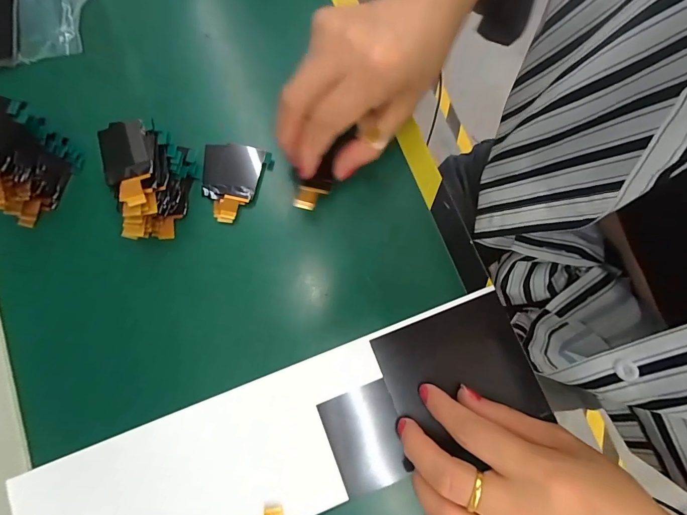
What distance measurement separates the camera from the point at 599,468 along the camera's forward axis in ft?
0.60

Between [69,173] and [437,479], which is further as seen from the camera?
[69,173]

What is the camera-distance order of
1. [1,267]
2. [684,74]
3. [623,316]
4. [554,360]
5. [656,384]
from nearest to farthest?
[684,74] → [656,384] → [1,267] → [623,316] → [554,360]

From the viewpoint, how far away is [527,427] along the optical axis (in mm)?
202

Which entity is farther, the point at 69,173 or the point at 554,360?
the point at 554,360

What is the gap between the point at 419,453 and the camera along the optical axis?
192 millimetres

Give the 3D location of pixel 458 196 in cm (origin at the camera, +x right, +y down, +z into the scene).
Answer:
(13.5, -7.2, 42.8)

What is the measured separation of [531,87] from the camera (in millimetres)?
273

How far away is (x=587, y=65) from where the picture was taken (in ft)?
0.66

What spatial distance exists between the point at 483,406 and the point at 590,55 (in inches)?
8.10

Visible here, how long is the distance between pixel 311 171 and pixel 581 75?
0.16 m

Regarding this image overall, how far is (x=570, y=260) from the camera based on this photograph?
0.29 m

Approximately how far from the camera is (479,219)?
319 mm

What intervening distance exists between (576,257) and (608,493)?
0.17 metres

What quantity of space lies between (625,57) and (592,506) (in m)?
0.21

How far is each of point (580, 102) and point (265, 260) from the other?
0.21 m

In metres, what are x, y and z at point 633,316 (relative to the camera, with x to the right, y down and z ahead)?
(0.215, 0.044, 0.271)

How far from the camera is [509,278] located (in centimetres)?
33.4

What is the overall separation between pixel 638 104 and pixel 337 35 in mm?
163

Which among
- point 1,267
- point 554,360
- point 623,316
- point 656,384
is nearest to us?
point 656,384

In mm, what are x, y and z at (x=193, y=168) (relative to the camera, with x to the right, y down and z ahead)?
(-101, -60, 247)

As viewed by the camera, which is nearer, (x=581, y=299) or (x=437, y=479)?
(x=437, y=479)

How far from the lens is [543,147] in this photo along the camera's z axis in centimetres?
25.0
